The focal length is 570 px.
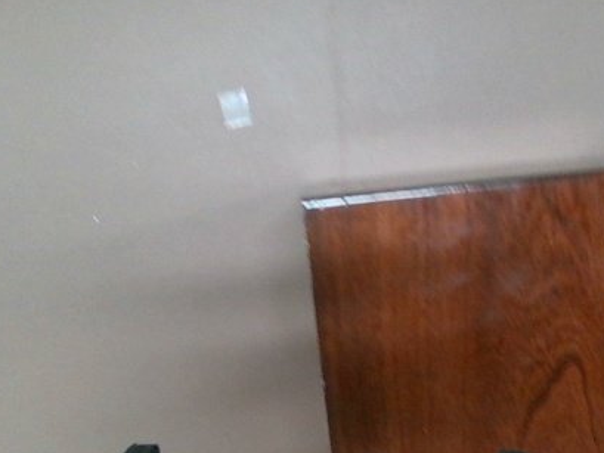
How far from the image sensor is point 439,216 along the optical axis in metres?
0.33

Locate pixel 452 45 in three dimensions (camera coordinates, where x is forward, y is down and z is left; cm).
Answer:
(52.4, -16.4, -13.7)

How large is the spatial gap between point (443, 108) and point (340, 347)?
283 millimetres

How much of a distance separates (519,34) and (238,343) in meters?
0.39

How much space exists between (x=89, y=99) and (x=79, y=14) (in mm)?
72

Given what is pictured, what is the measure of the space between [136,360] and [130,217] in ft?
0.46

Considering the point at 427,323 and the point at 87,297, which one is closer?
the point at 427,323

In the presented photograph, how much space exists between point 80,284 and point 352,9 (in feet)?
1.17

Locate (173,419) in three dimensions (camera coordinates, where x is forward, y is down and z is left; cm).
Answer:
(57.0, 19.5, 12.8)

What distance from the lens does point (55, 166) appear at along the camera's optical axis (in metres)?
0.55

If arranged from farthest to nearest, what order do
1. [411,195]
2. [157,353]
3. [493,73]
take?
[157,353] → [493,73] → [411,195]

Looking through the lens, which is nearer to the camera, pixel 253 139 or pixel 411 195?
pixel 411 195

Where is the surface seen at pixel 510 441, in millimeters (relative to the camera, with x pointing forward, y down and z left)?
(348, 139, -134)

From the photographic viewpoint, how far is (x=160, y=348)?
0.56m

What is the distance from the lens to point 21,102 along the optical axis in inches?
21.23

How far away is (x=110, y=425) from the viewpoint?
1.878 ft

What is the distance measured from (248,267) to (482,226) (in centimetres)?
27.2

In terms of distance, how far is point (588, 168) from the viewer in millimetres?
532

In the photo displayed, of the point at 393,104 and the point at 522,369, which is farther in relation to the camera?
the point at 393,104

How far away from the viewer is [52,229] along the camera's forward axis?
21.71 inches

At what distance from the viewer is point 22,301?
56.0 cm

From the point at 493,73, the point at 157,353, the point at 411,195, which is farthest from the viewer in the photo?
the point at 157,353

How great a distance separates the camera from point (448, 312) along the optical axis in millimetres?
339
